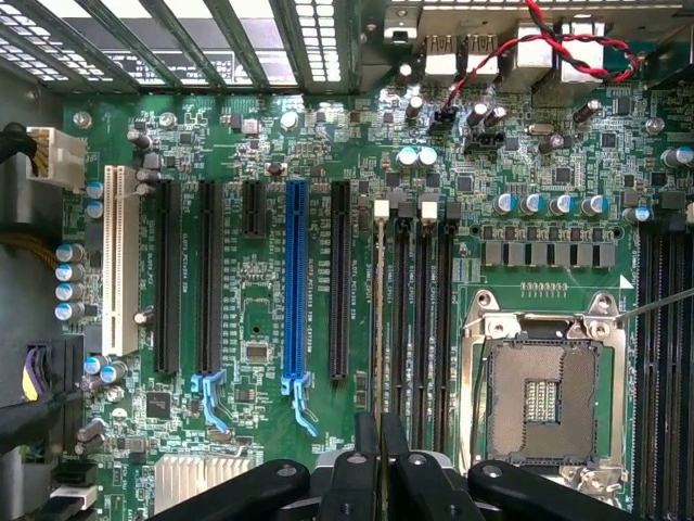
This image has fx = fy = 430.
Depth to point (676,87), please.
It's about 19.7cm away.
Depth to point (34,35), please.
It's about 15.4cm away.
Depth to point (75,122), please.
It's about 20.4cm away.
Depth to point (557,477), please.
It's about 19.8cm away.
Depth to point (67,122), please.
It's about 20.4cm away.
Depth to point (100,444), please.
It's about 20.5cm away.
